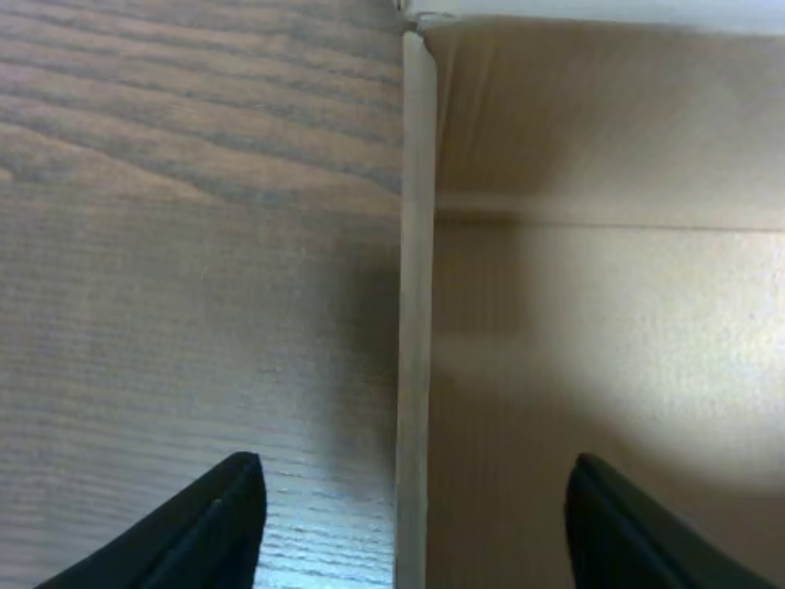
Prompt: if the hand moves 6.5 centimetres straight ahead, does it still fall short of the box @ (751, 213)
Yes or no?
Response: Yes.

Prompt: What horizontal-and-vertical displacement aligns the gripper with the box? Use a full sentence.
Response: 11.5 centimetres to the right and 1.9 centimetres up should do it.

